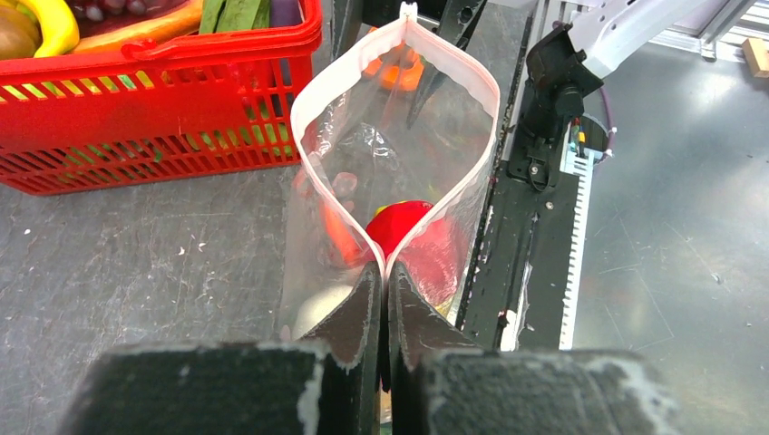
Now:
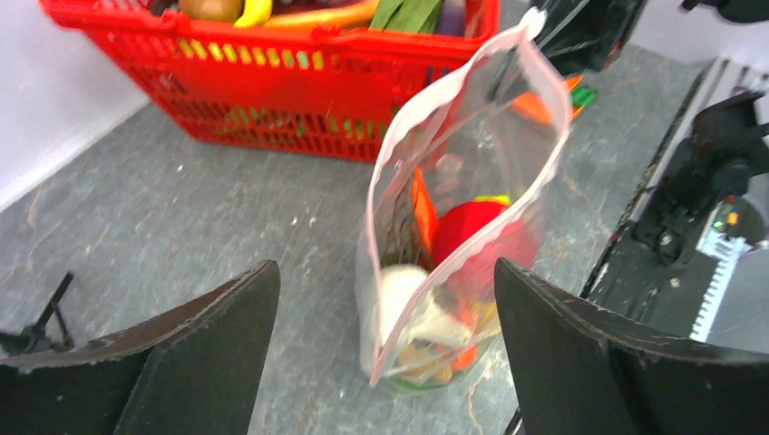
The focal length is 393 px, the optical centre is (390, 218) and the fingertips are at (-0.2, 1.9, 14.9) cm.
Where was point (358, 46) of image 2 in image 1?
[181, 55]
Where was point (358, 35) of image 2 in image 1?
[176, 44]
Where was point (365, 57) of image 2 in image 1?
[195, 65]
